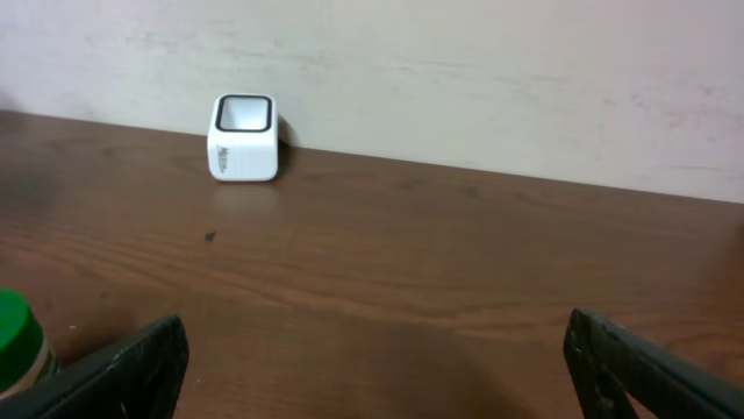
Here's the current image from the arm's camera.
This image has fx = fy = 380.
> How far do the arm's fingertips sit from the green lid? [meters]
approx. 0.200 m
